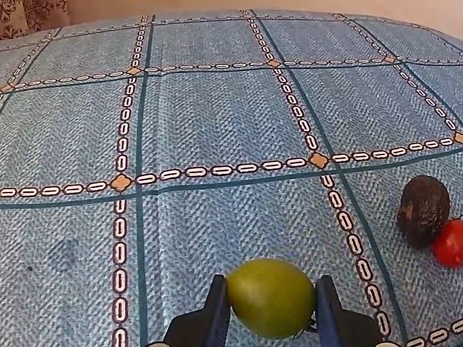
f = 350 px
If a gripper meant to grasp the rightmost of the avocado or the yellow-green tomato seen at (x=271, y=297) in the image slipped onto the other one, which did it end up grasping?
the yellow-green tomato

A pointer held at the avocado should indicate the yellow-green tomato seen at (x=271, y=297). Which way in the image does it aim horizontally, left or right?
left

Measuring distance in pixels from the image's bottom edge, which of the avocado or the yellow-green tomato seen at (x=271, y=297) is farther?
the avocado

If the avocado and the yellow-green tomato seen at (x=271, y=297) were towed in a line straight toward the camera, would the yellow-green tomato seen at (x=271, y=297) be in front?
yes

